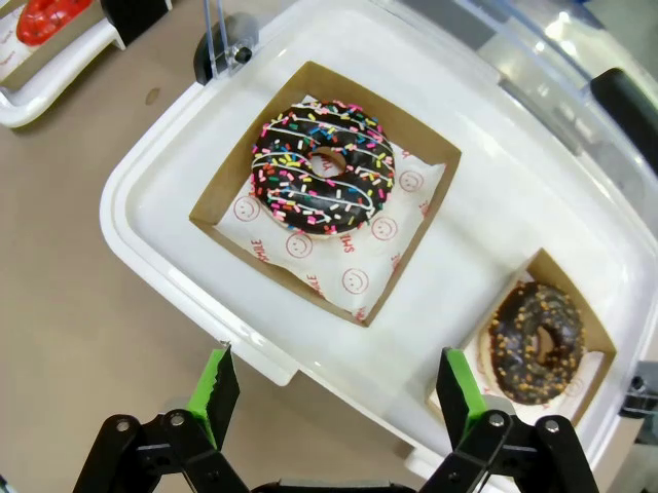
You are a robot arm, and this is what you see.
- measured depth of the spot at (637,304): 28.4 cm
- the spot at (239,275) camera distance: 23.7 cm
- depth to the spot at (425,325): 25.0 cm
- depth at the spot at (79,318): 22.7 cm
- distance from camera to the spot at (206,298): 21.8 cm
- distance camera to the spot at (269,388): 23.8 cm
- the spot at (79,318) ↔ the spot at (206,298) distance: 10.9 cm
- est. distance the spot at (239,275) to the spot at (269,388): 7.9 cm
